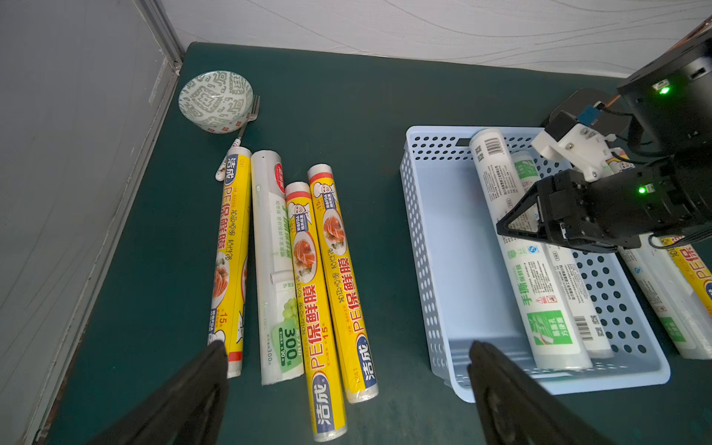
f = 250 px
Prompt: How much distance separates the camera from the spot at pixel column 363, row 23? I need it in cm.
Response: 52.3 centimetres

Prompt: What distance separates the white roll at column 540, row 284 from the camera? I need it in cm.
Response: 31.0 centimetres

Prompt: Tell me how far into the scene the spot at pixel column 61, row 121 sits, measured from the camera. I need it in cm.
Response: 33.7 centimetres

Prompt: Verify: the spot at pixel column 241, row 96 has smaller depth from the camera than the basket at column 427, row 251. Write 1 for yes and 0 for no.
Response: 0

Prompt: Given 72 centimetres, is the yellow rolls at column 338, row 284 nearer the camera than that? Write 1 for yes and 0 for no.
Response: 1

